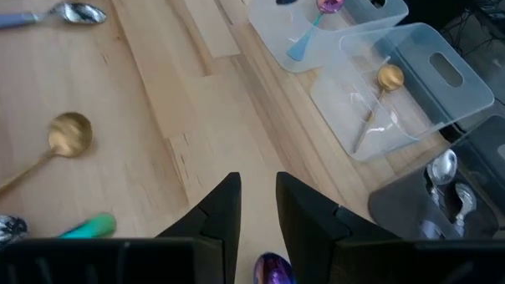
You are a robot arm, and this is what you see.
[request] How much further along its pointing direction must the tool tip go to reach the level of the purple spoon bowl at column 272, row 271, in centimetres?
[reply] 6.7 centimetres along the approach axis.
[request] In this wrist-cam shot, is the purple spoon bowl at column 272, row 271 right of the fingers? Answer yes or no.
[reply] yes
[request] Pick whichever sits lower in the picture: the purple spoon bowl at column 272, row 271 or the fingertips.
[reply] In the picture, the purple spoon bowl at column 272, row 271 appears lower than the fingertips.
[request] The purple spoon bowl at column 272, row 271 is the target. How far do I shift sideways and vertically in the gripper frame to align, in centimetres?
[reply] It's 1.8 centimetres to the right and 12.0 centimetres down in the gripper's frame.
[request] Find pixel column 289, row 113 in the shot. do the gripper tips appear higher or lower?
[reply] In the shot, the gripper tips appear lower than pixel column 289, row 113.
